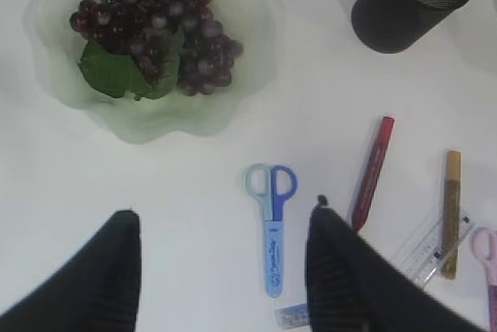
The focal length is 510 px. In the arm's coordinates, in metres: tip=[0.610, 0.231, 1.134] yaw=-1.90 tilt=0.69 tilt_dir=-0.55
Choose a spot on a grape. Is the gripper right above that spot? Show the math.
Grape: pixel (155, 25)
Spot straight below the gripper: (149, 262)
Gap right in the picture ≈ -0.006 m
Gap up in the picture ≈ 0.220 m
Picture right, in the arm's axes = (cos(yaw), sin(yaw)) = (cos(-1.90), sin(-1.90)) = (-0.323, -0.946)
Picture up, in the arm's axes = (-sin(yaw), cos(yaw)) = (0.946, -0.323)
Move = gap right × picture right + gap up × picture up = -0.006 × (-0.323, -0.946) + 0.220 × (0.946, -0.323) = (0.210, -0.065) m
New position = tip + move = (0.610, 0.231) + (0.210, -0.065) = (0.820, 0.166) m
Length of the move = √(0.210² + (-0.065)²) = 0.220 m
Lined up (within 0.02 m)? 0.220 ≥ 0.02, so no
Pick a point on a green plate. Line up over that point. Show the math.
Green plate: pixel (55, 4)
Spot straight below the gripper: (149, 262)
Gap right in the picture ≈ -0.099 m
Gap up in the picture ≈ 0.227 m
Picture right, in the arm's axes = (cos(yaw), sin(yaw)) = (cos(-1.90), sin(-1.90)) = (-0.323, -0.946)
Picture up, in the arm's axes = (-sin(yaw), cos(yaw)) = (0.946, -0.323)
Move = gap right × picture right + gap up × picture up = -0.099 × (-0.323, -0.946) + 0.227 × (0.946, -0.323) = (0.247, 0.020) m
New position = tip + move = (0.610, 0.231) + (0.247, 0.020) = (0.857, 0.251) m
Length of the move = √(0.247² + 0.020²) = 0.248 m
Lined up before the move (within 0.02 m)? 0.248 ≥ 0.02, so no
